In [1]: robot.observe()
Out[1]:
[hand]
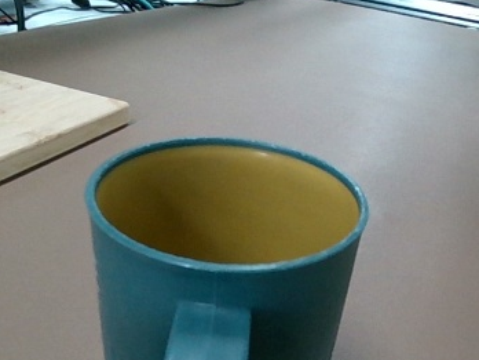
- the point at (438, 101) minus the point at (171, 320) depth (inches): 20
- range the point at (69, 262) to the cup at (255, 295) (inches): 7
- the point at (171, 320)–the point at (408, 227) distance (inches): 10
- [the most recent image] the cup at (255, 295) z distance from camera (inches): 5
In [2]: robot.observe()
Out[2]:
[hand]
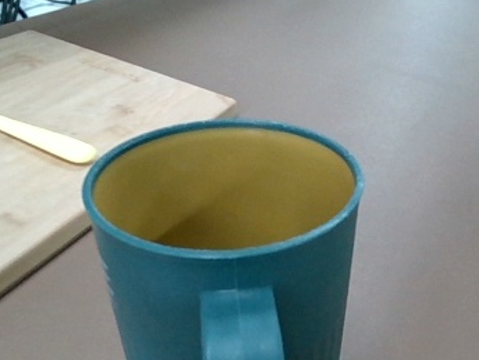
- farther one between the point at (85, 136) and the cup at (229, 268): point at (85, 136)
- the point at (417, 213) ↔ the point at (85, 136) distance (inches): 10
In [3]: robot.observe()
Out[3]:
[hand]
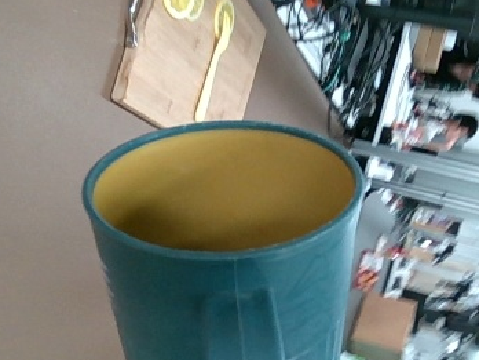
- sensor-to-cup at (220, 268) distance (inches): 5
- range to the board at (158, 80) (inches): 27
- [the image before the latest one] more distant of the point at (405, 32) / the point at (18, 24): point at (405, 32)
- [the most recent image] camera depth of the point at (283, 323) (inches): 5
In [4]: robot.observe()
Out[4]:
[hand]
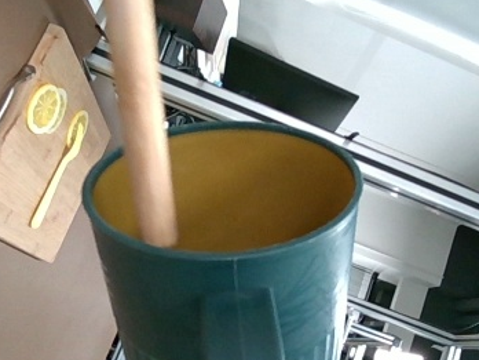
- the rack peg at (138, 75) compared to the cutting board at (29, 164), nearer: rack peg
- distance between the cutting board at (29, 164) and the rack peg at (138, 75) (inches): 24
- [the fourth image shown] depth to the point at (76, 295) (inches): 46
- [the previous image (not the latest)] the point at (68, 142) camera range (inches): 23
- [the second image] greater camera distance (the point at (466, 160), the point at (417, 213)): point at (466, 160)
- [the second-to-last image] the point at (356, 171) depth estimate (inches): 6
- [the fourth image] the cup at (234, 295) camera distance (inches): 5
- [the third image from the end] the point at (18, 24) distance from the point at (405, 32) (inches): 20
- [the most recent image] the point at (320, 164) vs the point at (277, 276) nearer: point at (277, 276)
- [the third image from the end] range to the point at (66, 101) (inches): 18
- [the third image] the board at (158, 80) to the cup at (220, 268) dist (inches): 23
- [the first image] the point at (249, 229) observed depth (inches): 8
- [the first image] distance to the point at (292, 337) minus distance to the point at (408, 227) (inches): -8
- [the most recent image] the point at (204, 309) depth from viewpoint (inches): 5
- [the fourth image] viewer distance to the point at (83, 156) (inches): 33
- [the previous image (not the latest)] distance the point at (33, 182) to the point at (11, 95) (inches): 3
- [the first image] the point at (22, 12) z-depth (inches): 30
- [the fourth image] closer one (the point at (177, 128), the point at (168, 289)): point at (168, 289)
